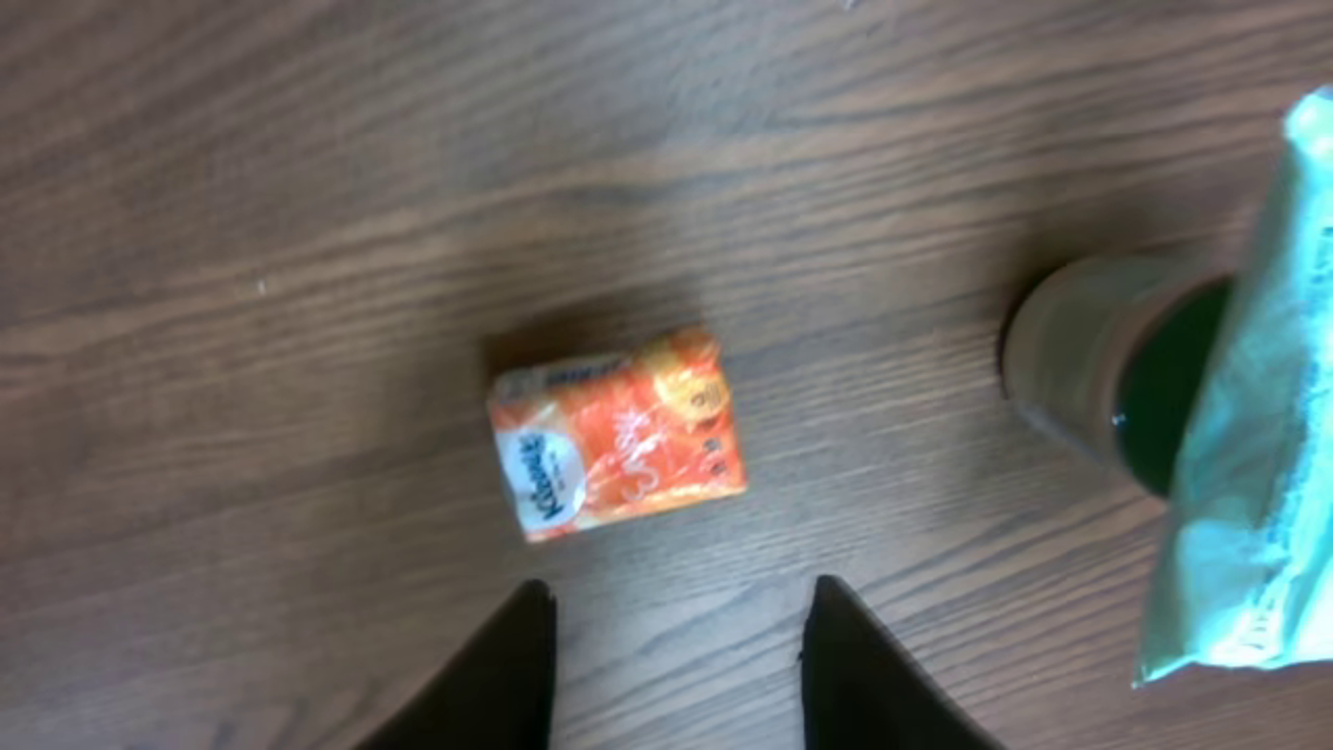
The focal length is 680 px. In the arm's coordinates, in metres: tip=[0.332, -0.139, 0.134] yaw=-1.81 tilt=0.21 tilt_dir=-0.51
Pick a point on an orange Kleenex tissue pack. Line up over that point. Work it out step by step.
Orange Kleenex tissue pack: at (613, 423)
Where the gripper would land: (645, 397)
Error right in the image ≈ -0.010 m
Error up in the image ≈ -0.007 m
Image right, in the arm's axes = (cos(yaw), sin(yaw)) = (cos(-1.81), sin(-1.81)) = (-0.237, -0.972)
Image up, in the arm's axes = (-sin(yaw), cos(yaw)) = (0.972, -0.237)
Move = error right × image right + error up × image up = -0.010 × (-0.237, -0.972) + (-0.007) × (0.972, -0.237) = (-0.004, 0.011) m
Goal = tip + move = (0.332, -0.139) + (-0.004, 0.011) = (0.328, -0.128) m
Length of the move = √((-0.004)² + 0.011²) = 0.012 m
Lined up before moving (within 0.02 m)? 0.012 < 0.02, so yes
